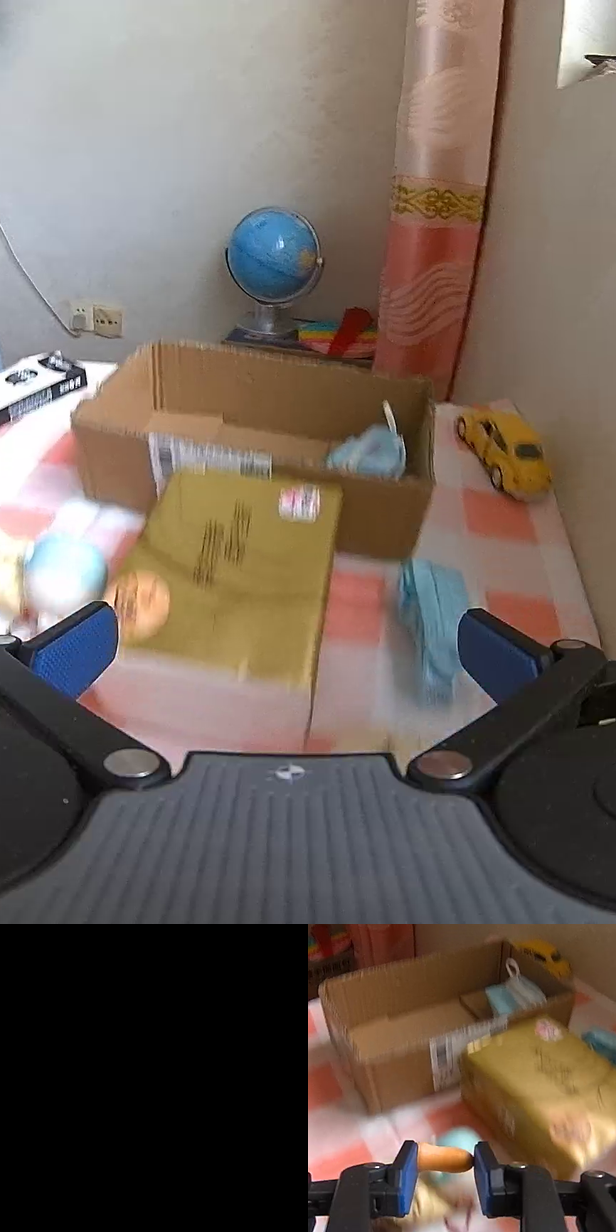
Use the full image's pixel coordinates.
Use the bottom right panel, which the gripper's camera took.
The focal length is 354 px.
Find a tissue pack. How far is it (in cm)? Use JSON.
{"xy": [550, 1098], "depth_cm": 23.6}
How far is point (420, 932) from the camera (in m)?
0.893
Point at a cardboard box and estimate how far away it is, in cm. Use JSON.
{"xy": [403, 1028], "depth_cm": 39.2}
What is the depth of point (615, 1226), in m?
0.062
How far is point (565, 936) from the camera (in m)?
0.475
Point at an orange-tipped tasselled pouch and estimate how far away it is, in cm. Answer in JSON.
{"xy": [443, 1159], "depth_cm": 15.1}
